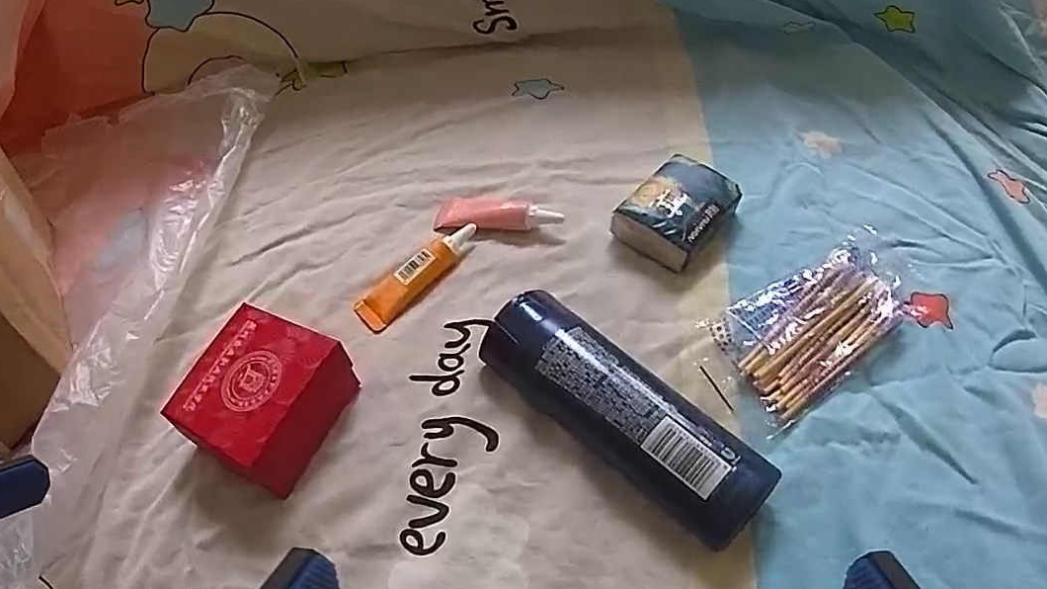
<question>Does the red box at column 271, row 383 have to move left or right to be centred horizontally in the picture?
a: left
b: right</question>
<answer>b</answer>
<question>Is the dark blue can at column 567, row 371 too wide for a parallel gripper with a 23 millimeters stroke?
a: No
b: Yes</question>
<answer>b</answer>
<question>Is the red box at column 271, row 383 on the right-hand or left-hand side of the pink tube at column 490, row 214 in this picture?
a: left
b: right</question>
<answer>a</answer>
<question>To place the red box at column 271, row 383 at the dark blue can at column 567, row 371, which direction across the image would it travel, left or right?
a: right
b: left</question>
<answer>a</answer>
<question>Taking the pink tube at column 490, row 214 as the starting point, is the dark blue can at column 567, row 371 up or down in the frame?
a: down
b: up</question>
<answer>a</answer>
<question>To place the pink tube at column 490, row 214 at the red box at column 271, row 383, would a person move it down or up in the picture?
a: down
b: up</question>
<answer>a</answer>
